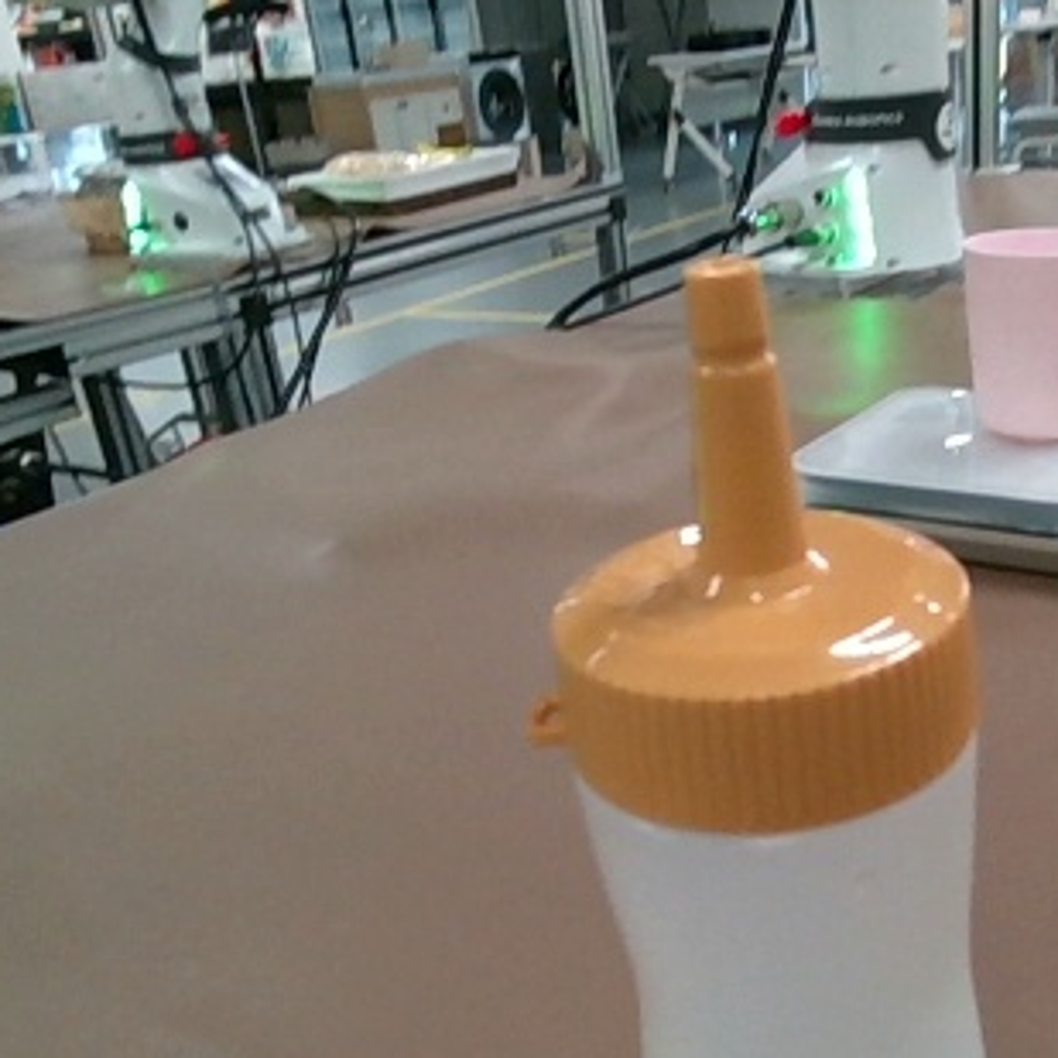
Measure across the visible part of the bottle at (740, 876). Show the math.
Real size ≈ 4.7 cm
Endpoints: (604, 888), (972, 856)
Size in pixels = sqrt((972 - 604)^2 + (888 - 856)^2) = 369 px
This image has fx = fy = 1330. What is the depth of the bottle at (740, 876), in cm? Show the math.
Distance = focal length * real size / size in pixels = 1330 * 4.7 / 369 = 16.9 cm
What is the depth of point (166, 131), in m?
1.56
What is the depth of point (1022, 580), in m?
0.55
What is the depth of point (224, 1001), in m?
0.35
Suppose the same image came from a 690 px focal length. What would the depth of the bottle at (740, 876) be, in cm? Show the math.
Distance = focal length * real size / size in pixels = 690 * 4.7 / 369 = 8.8 cm
